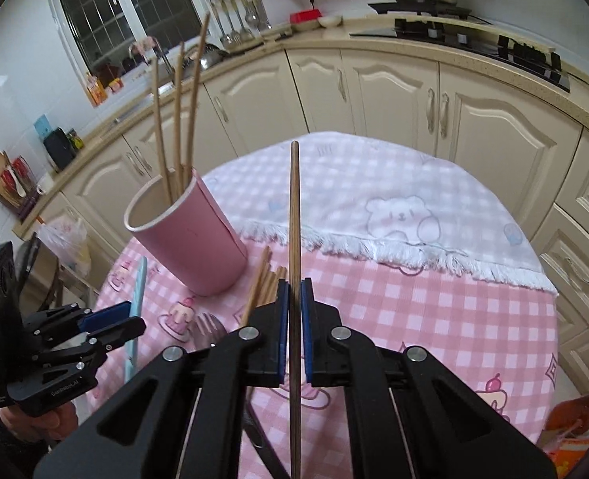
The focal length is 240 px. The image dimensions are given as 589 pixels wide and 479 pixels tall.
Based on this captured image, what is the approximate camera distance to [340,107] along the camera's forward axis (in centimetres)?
92.8

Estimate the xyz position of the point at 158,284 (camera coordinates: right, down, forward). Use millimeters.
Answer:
(-171, 59, 273)

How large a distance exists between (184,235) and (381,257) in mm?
170

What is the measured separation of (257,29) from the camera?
1.189m

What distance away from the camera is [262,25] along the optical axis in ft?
3.862

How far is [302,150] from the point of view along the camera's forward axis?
0.354 metres

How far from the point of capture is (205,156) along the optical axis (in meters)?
1.094

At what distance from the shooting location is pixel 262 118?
1126 millimetres

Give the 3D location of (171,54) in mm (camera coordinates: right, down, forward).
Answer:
(-807, -1185, 1096)

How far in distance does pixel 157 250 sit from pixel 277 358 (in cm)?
15.7

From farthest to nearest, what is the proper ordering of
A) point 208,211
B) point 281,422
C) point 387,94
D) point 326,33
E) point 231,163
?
1. point 326,33
2. point 387,94
3. point 231,163
4. point 208,211
5. point 281,422

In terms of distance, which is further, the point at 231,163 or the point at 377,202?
the point at 231,163

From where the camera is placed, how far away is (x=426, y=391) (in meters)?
0.052

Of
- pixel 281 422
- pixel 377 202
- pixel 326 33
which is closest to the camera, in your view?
pixel 281 422

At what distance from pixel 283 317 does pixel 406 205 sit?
0.205m

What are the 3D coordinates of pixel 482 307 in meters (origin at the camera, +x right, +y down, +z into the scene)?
(0.159, 0.061, 0.157)

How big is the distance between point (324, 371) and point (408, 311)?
14.1 centimetres

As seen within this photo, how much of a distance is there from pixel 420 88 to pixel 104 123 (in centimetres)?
170.6

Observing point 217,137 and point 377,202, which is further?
point 217,137

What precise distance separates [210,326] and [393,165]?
28.1cm

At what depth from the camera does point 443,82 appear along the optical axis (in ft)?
1.482

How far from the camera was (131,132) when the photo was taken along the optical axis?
0.820 meters
